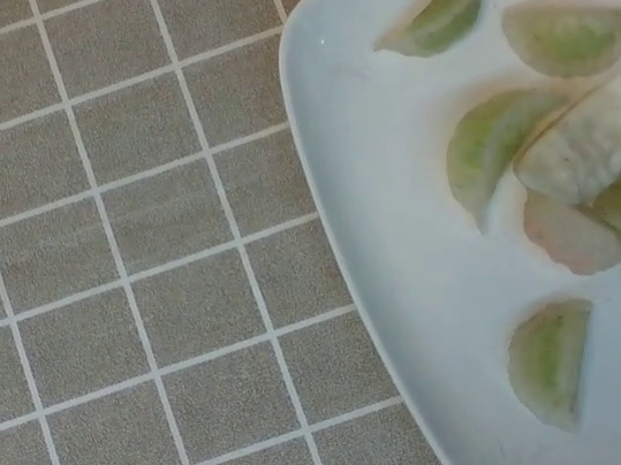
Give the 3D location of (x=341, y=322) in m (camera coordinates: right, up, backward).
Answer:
(0.012, -0.035, -0.402)

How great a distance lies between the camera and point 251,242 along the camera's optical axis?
16.06 inches

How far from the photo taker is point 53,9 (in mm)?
427

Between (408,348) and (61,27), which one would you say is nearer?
(408,348)

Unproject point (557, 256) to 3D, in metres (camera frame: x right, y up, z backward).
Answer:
(0.089, -0.009, -0.396)

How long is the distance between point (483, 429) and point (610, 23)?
0.532ft

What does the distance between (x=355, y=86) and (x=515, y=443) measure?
0.15m

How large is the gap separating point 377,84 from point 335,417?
13.0cm

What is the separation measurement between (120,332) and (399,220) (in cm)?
11.5

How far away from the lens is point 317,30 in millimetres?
409

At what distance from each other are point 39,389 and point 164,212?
0.09 m

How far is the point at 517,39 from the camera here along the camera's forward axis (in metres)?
0.42

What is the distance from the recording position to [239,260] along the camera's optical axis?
406mm

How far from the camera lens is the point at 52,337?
0.39m

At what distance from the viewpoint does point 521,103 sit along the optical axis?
1.331 feet

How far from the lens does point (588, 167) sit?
0.40 metres

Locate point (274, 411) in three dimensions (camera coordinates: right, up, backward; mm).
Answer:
(-13, -68, -393)

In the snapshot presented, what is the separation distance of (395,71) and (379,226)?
0.203 ft

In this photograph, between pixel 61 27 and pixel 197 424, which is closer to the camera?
pixel 197 424

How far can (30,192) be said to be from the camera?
40.7 cm
